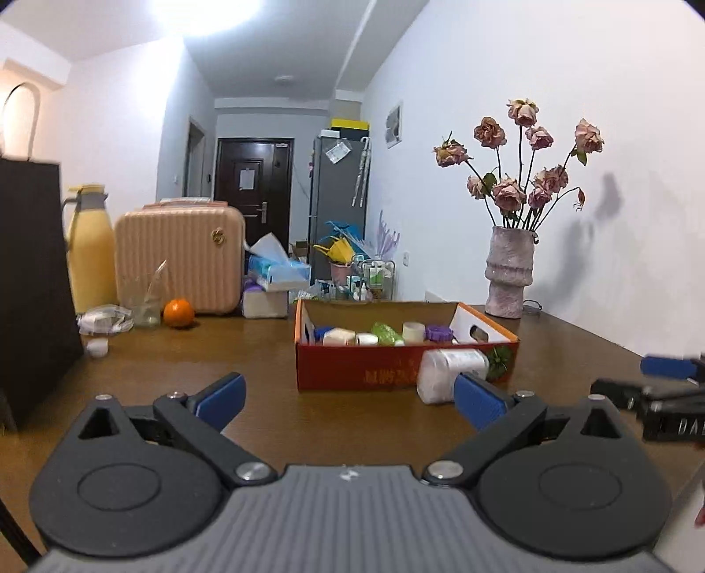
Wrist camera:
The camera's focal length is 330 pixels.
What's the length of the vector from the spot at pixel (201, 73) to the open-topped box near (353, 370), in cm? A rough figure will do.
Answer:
414
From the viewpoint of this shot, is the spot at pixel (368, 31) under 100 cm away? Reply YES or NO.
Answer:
NO
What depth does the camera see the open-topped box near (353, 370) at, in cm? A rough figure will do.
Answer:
41
